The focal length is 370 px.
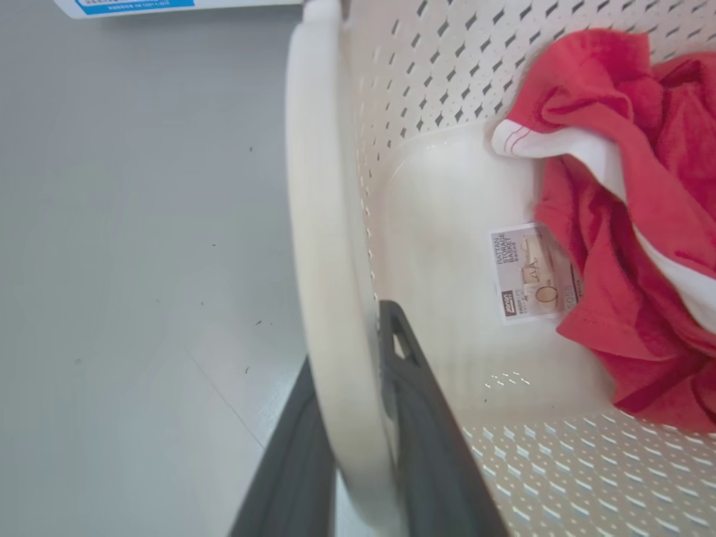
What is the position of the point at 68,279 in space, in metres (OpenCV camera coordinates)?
(-0.180, 0.007, 0.227)

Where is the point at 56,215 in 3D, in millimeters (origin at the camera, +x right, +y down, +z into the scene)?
(-190, -34, 228)

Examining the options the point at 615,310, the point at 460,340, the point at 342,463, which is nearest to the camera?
the point at 342,463

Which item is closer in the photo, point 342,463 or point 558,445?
point 342,463

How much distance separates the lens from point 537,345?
0.22m

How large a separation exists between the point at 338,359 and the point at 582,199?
0.18 metres

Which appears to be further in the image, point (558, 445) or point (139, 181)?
point (139, 181)

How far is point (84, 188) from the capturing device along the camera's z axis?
0.750 feet

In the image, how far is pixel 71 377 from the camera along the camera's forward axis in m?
0.22

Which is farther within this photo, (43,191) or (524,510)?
(43,191)

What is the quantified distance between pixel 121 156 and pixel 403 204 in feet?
0.59

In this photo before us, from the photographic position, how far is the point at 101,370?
0.23 m

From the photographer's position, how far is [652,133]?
0.581ft

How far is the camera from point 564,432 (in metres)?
0.20

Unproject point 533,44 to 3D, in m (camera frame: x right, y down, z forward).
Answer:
(0.086, -0.110, 0.170)

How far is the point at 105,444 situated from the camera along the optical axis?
8.81 inches

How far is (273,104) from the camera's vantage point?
230 mm

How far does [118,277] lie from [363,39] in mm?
199

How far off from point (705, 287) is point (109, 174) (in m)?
0.32

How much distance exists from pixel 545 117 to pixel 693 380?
0.16 metres

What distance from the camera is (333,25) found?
7.2cm

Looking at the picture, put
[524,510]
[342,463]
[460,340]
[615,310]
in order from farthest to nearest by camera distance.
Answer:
[460,340] > [615,310] > [524,510] > [342,463]

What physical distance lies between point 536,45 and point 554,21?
13 millimetres
